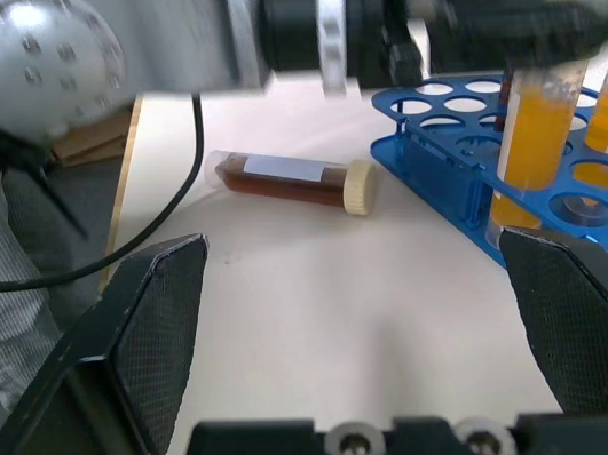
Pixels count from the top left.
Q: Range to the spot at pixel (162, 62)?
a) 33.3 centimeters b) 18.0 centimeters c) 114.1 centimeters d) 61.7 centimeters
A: b
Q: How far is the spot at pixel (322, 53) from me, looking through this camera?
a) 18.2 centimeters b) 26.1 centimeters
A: a
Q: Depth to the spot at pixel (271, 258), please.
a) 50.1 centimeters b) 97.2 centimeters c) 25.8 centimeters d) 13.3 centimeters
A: c
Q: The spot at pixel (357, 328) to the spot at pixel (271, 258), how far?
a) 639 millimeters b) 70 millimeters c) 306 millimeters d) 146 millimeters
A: b
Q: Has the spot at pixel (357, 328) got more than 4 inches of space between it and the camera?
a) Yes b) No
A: a
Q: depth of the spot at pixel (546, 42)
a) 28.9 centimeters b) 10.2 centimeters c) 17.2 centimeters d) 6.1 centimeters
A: c
